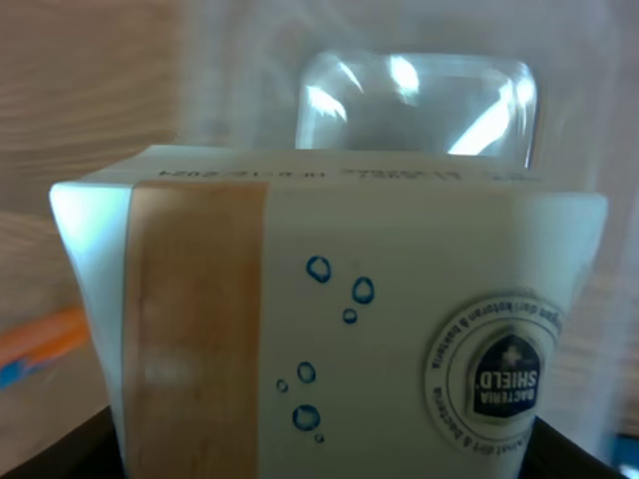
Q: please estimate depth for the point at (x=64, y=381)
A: 29.4 centimetres
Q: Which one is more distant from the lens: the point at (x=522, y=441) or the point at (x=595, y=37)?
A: the point at (x=595, y=37)
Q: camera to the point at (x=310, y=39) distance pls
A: 21.8 centimetres
